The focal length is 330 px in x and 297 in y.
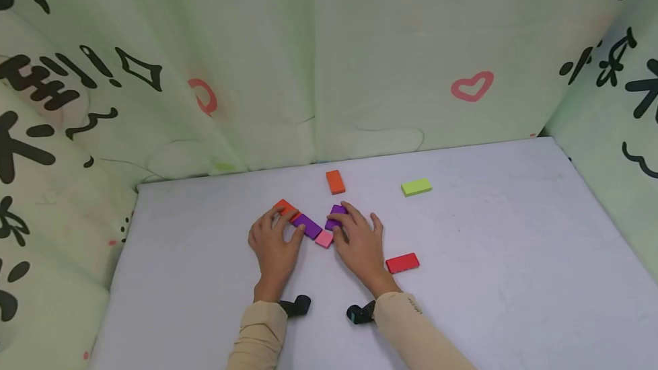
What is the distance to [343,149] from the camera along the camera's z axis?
2.440ft

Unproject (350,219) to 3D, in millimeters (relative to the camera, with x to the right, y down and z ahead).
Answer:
(43, 75, 646)

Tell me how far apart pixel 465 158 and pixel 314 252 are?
0.424 meters

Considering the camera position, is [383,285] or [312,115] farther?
[312,115]

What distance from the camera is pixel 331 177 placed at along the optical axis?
744 mm

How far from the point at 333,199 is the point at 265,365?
350 mm

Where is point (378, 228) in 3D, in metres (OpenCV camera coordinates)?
(0.101, 0.098, 0.665)

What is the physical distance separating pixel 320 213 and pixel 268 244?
13.1 cm

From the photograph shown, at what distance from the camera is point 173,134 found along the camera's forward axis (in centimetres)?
66.0

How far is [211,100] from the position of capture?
0.603 m

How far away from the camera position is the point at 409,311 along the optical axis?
49.4 cm

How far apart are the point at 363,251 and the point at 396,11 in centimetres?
44.6

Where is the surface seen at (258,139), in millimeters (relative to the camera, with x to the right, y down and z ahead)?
(-145, -107, 687)

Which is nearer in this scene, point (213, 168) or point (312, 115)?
point (312, 115)

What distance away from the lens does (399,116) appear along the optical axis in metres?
0.677

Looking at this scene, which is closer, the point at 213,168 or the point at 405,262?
the point at 405,262

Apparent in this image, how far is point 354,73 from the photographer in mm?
572

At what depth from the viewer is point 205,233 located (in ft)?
2.259

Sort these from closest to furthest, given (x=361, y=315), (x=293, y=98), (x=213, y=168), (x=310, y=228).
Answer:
(x=361, y=315)
(x=293, y=98)
(x=310, y=228)
(x=213, y=168)

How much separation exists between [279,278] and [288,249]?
0.209 ft

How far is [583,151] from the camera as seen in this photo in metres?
0.681

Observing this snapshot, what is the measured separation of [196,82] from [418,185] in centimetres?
48.6

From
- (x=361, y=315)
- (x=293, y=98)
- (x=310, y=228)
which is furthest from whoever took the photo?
(x=310, y=228)
